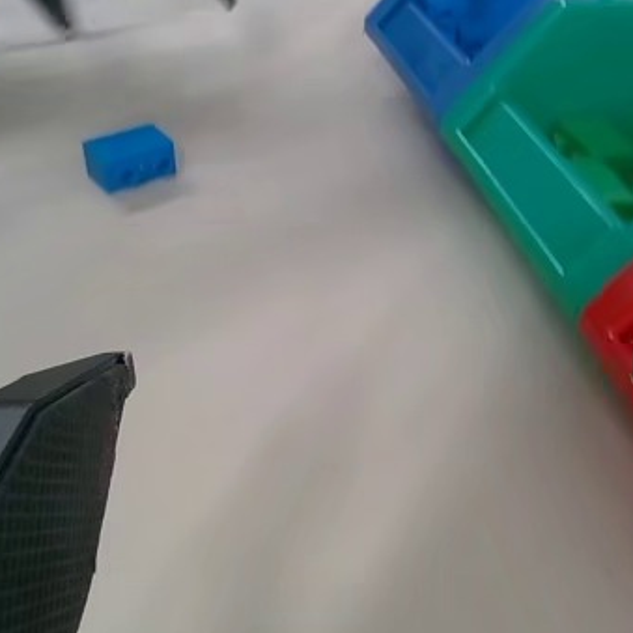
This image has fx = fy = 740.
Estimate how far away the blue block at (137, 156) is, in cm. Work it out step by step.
Real size: about 3.4 cm
Edge pixels: (88, 169), (173, 147)
Size in pixels = sqrt((173 - 88)^2 + (169 - 147)^2) = 88 px
Distance = focal length * real size / size in pixels = 740 * 3.4 / 88 = 28.6 cm
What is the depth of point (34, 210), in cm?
27.3
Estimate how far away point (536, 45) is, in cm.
26.4
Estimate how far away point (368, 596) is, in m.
0.16
